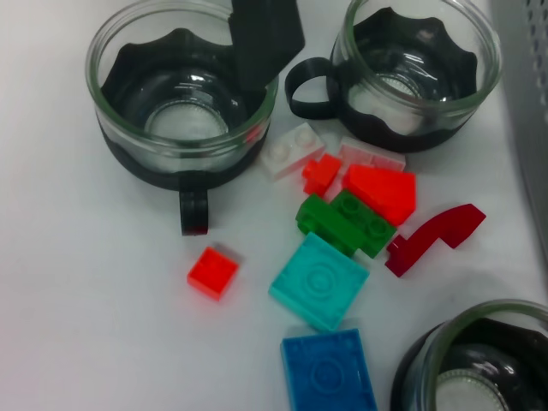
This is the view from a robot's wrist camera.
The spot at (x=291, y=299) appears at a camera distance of 21.0 cm.
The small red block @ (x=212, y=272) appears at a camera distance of 21.0 cm.
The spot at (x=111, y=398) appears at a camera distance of 19.5 cm.
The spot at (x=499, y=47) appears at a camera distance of 23.7 cm.
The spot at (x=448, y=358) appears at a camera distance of 21.1 cm.
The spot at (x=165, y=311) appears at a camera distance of 21.2 cm.
